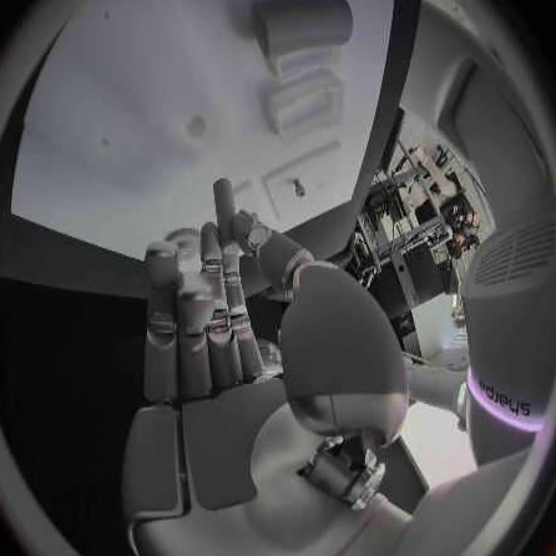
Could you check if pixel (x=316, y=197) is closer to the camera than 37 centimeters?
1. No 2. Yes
2
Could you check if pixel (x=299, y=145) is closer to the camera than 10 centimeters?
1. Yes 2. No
2
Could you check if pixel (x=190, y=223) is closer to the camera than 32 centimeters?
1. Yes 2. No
1
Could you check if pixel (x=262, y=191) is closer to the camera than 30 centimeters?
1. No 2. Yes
2
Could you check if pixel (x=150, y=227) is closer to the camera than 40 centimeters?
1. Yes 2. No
1
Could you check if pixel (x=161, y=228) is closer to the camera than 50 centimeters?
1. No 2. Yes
2
